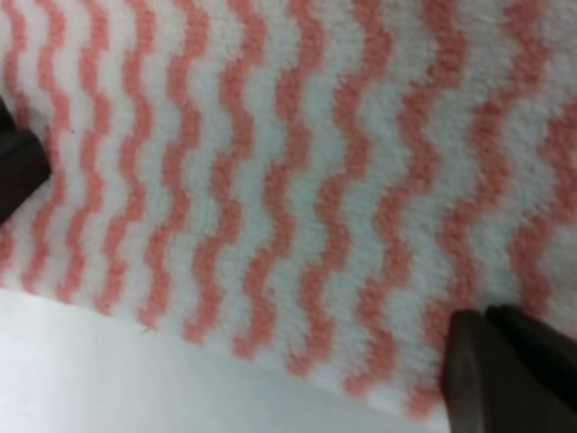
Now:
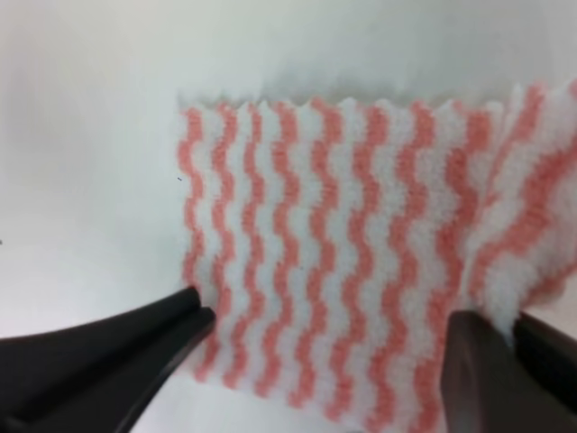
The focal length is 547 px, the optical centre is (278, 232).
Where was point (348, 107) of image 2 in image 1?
out of view
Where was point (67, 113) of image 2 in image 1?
out of view
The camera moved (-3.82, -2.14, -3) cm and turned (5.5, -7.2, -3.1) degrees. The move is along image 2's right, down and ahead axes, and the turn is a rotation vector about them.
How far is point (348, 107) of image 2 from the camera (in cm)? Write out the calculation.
Match in image 1: out of view, so can't triangulate
Depth by eye ≈ 15.2 cm
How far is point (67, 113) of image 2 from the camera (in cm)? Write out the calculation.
Match in image 1: out of view, so can't triangulate
Depth by eye ≈ 22.7 cm
